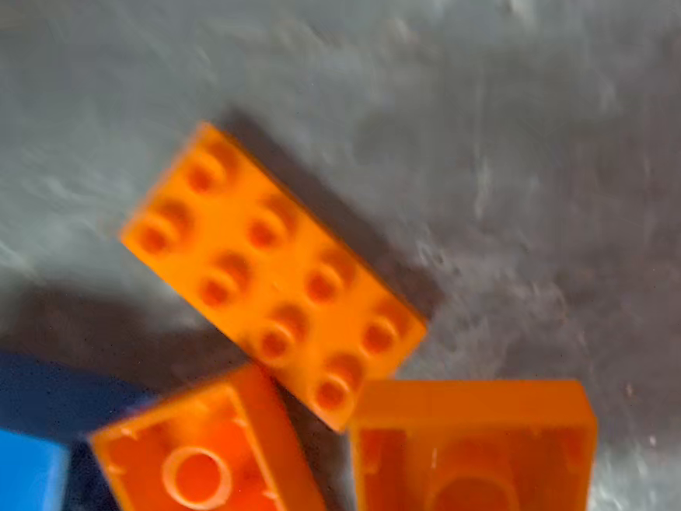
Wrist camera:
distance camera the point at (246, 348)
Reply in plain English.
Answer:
The distance between the camera and the point at (246, 348) comes out to 12.6 centimeters.
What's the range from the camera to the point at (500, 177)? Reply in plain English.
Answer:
The distance between the lens and the point at (500, 177) is 12.1 centimeters.
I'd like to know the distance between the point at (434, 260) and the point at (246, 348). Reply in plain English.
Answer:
The 3D distance between the point at (434, 260) and the point at (246, 348) comes to 4.7 centimeters.
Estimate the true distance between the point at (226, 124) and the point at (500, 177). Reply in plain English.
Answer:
The estimated distance from the point at (500, 177) to the point at (226, 124) is 6.4 centimeters.
